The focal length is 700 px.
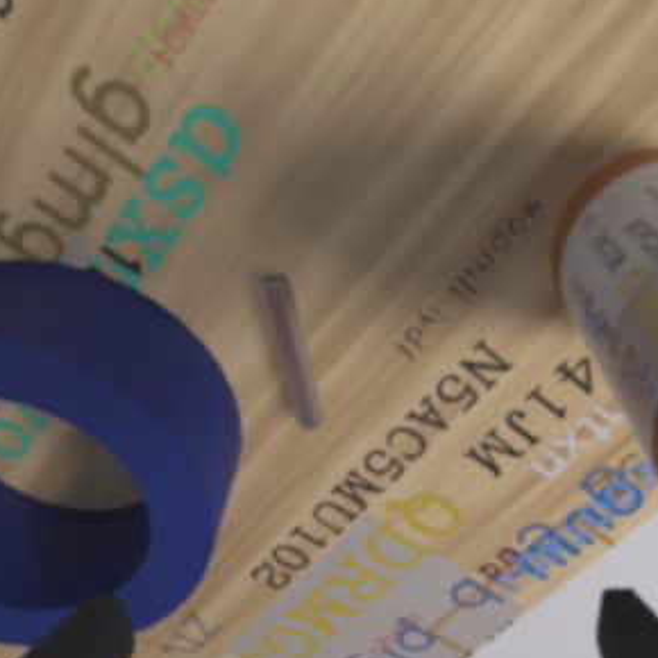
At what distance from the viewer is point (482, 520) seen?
25.6 cm

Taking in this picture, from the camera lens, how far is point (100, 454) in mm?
253

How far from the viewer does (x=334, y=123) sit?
0.658 ft

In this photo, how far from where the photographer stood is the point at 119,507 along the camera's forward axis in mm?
263

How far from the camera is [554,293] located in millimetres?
215

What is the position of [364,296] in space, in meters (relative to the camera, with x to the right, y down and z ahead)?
(0.012, -0.010, 0.221)

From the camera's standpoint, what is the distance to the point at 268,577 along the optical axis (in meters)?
0.274

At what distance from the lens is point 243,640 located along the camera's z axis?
0.954ft

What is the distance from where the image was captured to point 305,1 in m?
0.189

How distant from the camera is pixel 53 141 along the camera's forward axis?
20.9 centimetres
